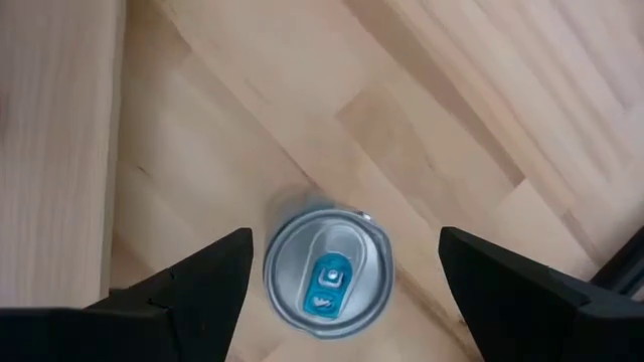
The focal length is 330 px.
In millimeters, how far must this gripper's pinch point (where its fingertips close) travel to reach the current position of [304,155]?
152

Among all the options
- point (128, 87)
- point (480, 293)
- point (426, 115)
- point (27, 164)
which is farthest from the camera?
point (426, 115)

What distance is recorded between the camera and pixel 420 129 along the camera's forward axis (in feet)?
0.875

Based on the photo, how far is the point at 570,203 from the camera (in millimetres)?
288

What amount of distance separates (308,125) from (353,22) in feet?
0.292

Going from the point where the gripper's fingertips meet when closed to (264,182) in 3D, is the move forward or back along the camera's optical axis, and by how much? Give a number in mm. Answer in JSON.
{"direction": "forward", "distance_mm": 141}

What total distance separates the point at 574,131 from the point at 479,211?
115mm

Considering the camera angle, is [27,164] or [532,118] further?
[532,118]

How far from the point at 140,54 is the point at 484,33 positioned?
27.3cm

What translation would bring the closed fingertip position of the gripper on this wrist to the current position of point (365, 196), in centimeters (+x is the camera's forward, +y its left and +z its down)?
(15.3, -2.6, -0.7)

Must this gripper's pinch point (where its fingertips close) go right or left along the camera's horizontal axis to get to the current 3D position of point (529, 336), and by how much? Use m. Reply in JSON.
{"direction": "right", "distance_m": 0.033}

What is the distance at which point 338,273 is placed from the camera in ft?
0.841

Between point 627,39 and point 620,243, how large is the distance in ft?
0.605

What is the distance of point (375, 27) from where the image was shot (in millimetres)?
259

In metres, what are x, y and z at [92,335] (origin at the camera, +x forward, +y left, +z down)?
(0.042, 0.030, 0.020)

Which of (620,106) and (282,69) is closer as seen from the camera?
(282,69)

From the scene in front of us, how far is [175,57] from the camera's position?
238 mm

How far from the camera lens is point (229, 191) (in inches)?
9.73

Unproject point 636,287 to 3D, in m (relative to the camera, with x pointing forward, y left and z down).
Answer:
(0.288, -0.281, 0.093)

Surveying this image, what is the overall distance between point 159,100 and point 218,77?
1.81 inches

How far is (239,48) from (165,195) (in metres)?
0.123

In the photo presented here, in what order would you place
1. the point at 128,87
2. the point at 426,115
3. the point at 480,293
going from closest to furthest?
the point at 480,293 → the point at 128,87 → the point at 426,115

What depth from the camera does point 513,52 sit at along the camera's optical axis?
0.905 ft

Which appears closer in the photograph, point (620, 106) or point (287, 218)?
point (287, 218)

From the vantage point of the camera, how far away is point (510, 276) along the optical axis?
7.3cm

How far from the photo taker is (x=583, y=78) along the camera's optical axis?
286mm

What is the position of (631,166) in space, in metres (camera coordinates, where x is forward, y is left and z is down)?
(0.296, -0.285, -0.015)
